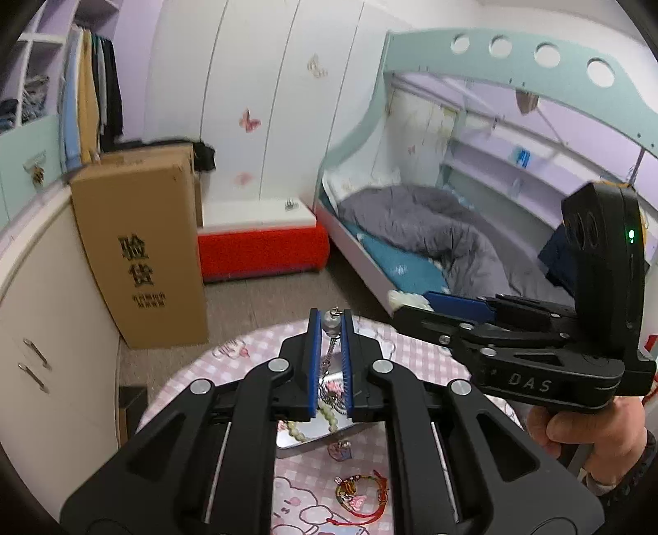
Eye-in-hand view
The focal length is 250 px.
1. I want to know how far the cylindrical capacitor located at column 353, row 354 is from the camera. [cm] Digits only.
Not in frame.
